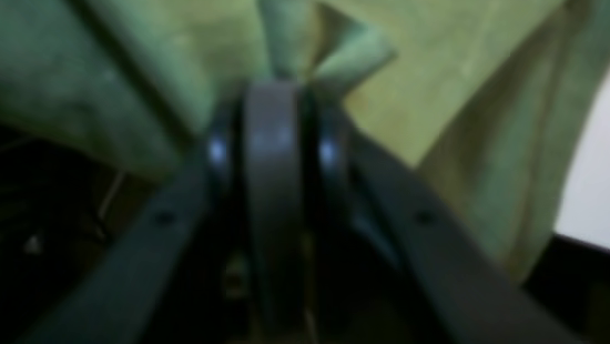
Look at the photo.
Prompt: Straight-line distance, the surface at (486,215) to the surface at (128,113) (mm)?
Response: The surface at (486,215) and the surface at (128,113) are 123 mm apart.

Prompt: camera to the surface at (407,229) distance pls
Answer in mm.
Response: The surface at (407,229) has a depth from the camera of 79 mm.

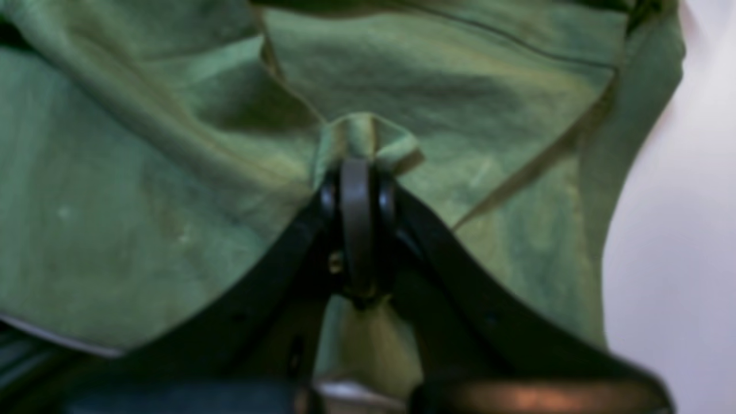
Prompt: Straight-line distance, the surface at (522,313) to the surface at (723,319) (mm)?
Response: The surface at (522,313) and the surface at (723,319) are 129 mm apart.

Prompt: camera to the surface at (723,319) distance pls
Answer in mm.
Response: The surface at (723,319) has a depth from the camera of 120 mm.

